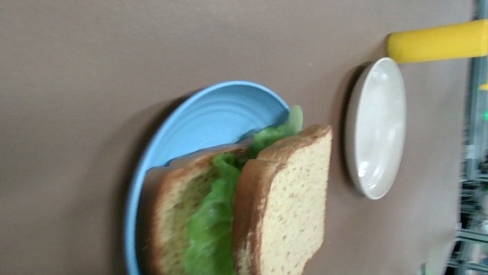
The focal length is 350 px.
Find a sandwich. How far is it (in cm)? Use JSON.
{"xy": [231, 216], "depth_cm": 21.4}
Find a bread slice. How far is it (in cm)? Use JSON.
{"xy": [280, 204], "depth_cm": 22.2}
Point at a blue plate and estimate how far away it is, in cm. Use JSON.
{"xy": [226, 111], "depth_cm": 27.2}
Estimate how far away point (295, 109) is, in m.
0.303
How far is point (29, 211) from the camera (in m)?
0.176
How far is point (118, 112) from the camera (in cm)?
20.8
